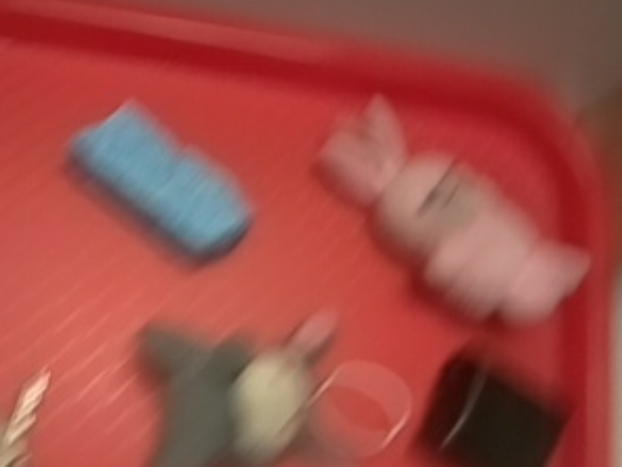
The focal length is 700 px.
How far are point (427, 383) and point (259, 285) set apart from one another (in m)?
0.080

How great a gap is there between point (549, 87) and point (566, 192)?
1.90 inches

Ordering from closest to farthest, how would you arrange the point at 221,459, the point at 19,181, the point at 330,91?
the point at 221,459 < the point at 19,181 < the point at 330,91

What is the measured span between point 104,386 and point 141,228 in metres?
0.065

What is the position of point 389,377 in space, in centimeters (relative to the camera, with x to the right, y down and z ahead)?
(3.3, 5.8, 28.4)

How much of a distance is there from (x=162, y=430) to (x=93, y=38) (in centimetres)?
16.6

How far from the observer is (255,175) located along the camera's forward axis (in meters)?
0.297

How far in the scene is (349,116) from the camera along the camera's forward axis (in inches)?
12.50

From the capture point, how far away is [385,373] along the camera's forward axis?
0.284 metres

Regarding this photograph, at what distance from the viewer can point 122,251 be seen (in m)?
0.270

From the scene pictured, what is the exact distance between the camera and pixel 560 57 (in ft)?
1.052

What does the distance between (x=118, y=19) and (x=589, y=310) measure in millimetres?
228

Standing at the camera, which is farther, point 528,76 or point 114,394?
point 528,76

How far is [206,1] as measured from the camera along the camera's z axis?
29.5 cm

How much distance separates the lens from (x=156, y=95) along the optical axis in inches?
11.71

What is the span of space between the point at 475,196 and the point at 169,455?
15.4cm

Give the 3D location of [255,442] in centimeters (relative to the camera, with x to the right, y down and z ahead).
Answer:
(-1.7, 6.9, 22.4)

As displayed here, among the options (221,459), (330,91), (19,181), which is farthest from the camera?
(330,91)

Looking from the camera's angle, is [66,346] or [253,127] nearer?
[66,346]

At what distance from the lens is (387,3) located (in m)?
0.297

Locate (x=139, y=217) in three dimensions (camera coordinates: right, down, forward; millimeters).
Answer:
(-67, -7, 272)

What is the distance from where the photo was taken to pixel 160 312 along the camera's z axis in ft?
0.873

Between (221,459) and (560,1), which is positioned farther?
(560,1)
